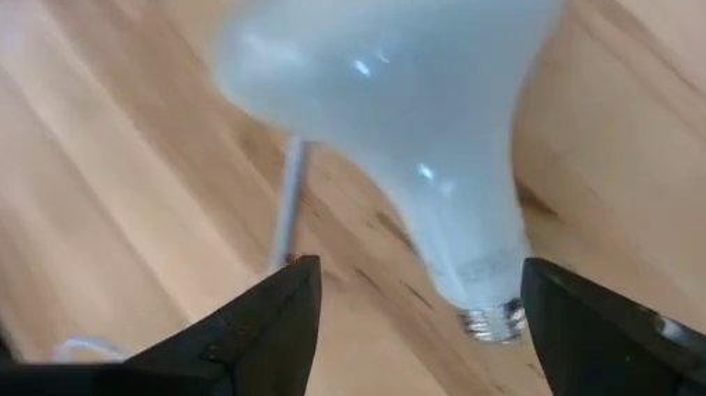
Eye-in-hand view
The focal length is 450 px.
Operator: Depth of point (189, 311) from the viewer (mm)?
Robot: 230 mm
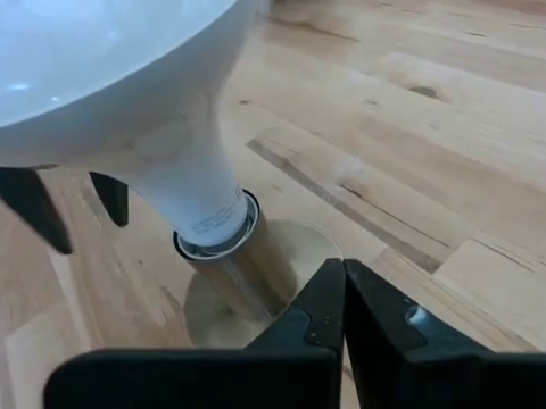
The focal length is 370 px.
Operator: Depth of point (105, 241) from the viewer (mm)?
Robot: 302 mm
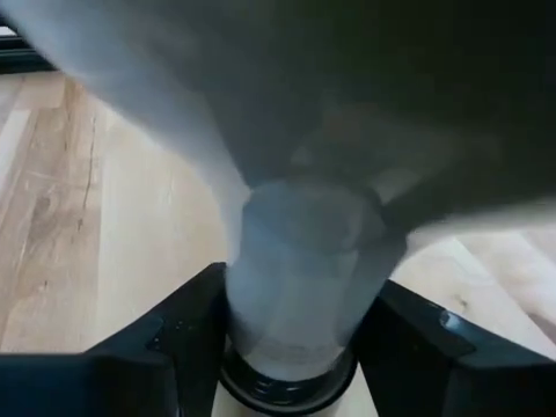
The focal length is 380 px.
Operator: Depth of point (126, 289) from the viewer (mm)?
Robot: 200 mm
